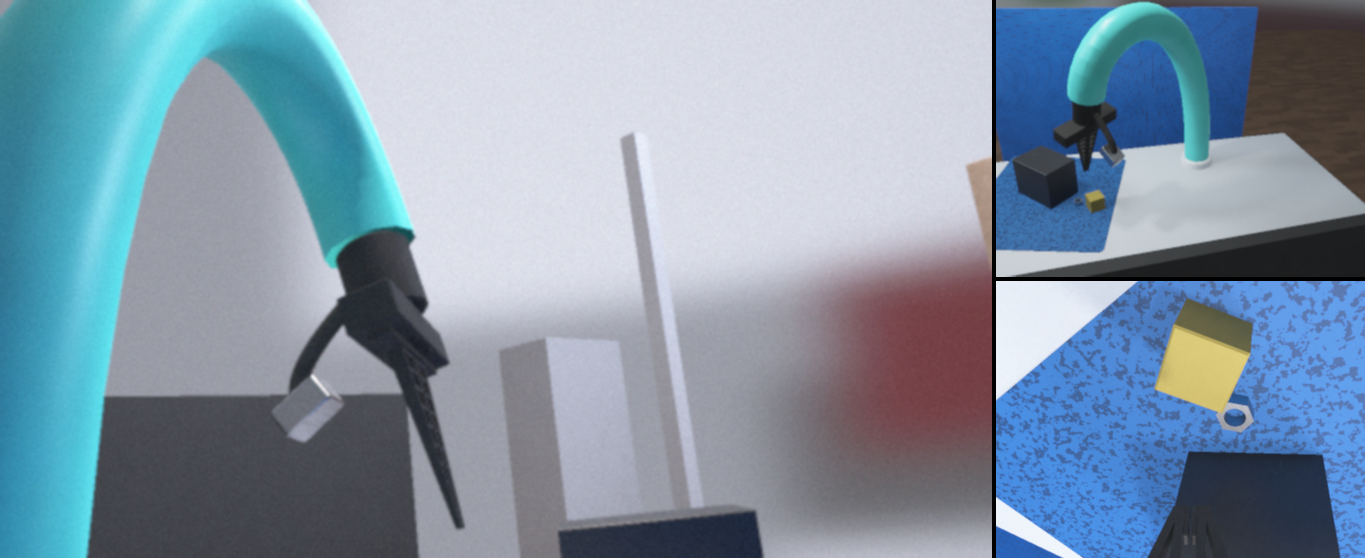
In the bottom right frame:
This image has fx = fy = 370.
In this picture, how far from the camera is the block at 1204,356? [inches] Leave out the unit.
=> 6.4
In this picture, how far from the camera is the nut at 1240,420? [inches] Leave out the unit.
=> 8.6
In this picture, how far from the camera is the box at 1267,541? [inches] Leave out the unit.
=> 7.2
In this picture, how far from the camera is pixel 1116,486? [inches] Leave out the unit.
=> 11.1
In this picture, how far from the camera is pixel 1225,421? [inches] Leave out the unit.
=> 8.4
In this picture, how far from the camera is pixel 1178,462? [inches] Leave out the unit.
=> 10.1
From this vantage point, how far off is pixel 1059,529? [inches] Leave out the unit.
=> 13.0
Could you work out the distance between the nut at 1240,420 and the box at 1267,541? [inches] Leave out the unit.
=> 2.8
